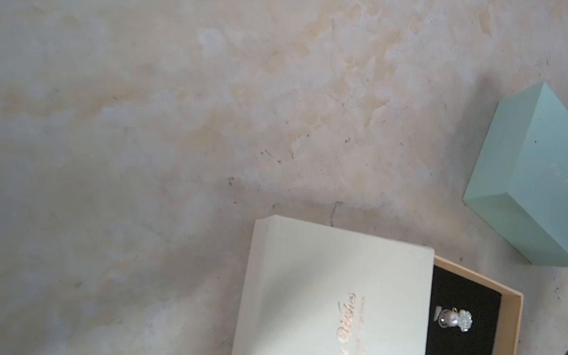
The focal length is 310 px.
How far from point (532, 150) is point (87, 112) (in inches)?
10.06

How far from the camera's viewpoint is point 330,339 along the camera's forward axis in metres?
0.13

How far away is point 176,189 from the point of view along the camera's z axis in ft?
0.52

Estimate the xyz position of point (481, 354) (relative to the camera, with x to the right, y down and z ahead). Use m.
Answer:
(0.121, 0.101, 0.171)

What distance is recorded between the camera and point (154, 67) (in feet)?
0.54

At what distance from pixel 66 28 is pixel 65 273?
10.0 centimetres

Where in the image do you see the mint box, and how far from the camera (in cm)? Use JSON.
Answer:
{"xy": [535, 175], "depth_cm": 19.2}

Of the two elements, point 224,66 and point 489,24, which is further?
point 489,24

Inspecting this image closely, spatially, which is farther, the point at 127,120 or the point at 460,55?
the point at 460,55

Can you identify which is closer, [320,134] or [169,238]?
[169,238]

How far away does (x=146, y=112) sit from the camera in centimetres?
16.0

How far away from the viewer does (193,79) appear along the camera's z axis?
0.17m

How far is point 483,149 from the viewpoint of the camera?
0.23m

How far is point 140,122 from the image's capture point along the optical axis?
0.16 metres

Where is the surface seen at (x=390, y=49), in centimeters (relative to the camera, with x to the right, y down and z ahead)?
(7.4, -8.1, 21.5)

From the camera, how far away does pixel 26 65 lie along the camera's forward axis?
149 mm

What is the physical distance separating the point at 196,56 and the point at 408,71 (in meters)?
0.14

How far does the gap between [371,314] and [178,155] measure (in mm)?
117
